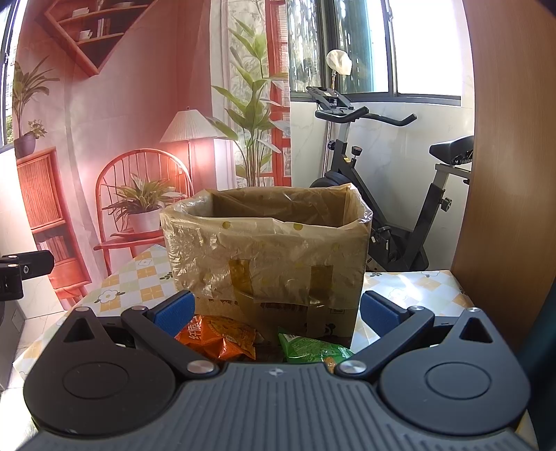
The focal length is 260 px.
Estimate the distance between the camera and the surface at [185, 270].
Around 37.5 cm.

How far does the surface at [330, 261] lie from the point of view of this shot?
Around 32.1 cm.

Looking at this photo, is the surface at [279, 70] farther from the camera than the surface at [140, 405]?
Yes.

